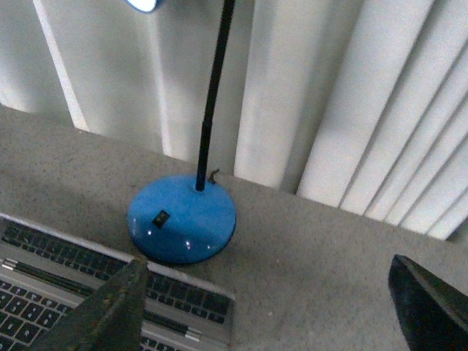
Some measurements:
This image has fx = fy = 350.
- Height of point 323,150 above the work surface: 9 centimeters.
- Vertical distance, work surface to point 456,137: 16 centimeters.
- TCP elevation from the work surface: 28 centimeters.
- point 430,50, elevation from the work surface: 24 centimeters.
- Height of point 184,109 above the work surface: 9 centimeters.
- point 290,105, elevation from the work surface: 14 centimeters.
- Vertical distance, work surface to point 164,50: 18 centimeters.
